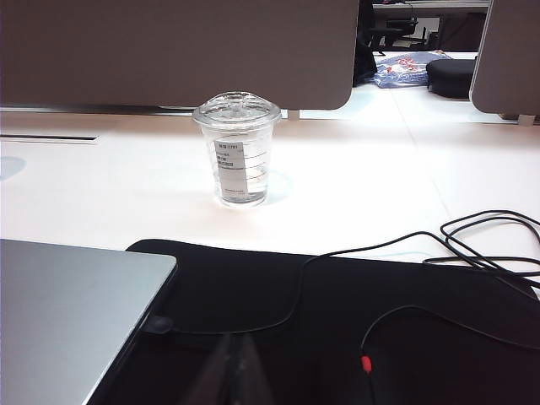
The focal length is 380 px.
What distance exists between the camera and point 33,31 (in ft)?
2.19

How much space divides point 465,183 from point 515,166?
0.10 m

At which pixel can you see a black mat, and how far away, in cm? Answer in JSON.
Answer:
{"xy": [337, 337], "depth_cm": 27.4}

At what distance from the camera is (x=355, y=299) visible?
1.005 ft

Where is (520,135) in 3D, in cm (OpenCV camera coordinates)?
(40.3, -10.8, 63.3)

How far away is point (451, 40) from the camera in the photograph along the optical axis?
11.912 ft

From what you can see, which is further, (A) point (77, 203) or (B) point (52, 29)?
(B) point (52, 29)

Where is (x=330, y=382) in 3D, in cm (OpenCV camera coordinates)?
(3.5, 11.3, 24.1)

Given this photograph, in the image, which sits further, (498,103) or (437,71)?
(437,71)

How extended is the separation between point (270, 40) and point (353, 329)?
51.1 cm

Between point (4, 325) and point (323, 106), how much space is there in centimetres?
57.1

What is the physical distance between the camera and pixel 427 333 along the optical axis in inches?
10.83

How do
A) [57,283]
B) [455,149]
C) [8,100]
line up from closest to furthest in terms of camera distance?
[57,283] → [455,149] → [8,100]

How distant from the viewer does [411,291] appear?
12.33 inches

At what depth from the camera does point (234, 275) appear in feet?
1.09

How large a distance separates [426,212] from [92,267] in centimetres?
34.2

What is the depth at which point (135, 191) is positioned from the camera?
0.48m

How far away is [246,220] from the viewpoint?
0.42 metres
